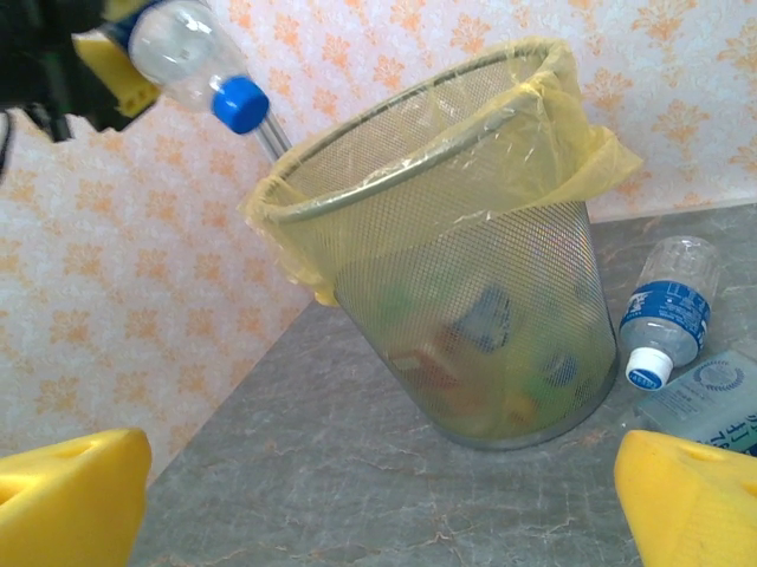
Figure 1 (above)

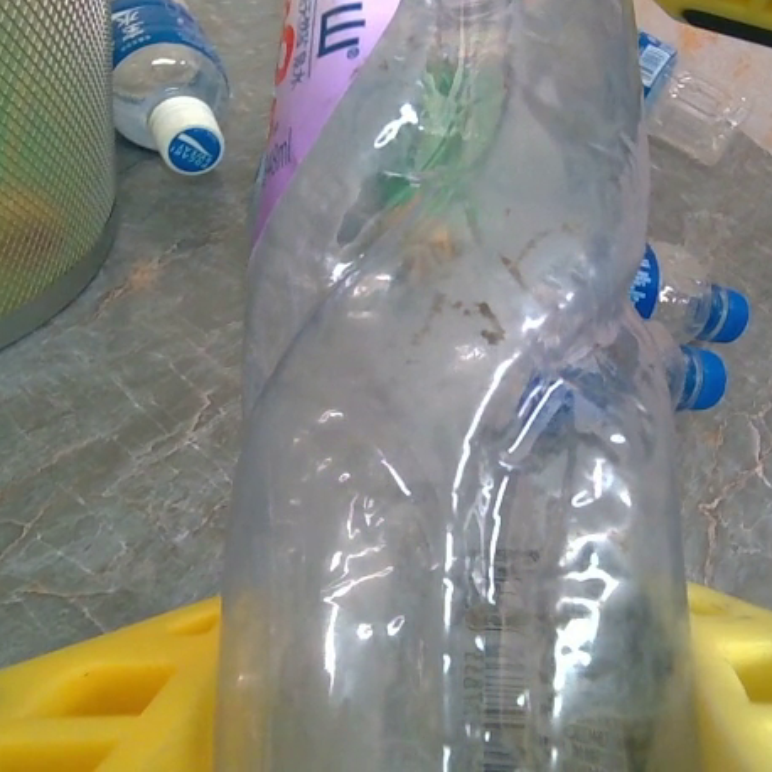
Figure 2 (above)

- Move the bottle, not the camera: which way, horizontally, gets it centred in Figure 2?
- Right.
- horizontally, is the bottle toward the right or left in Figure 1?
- Right.
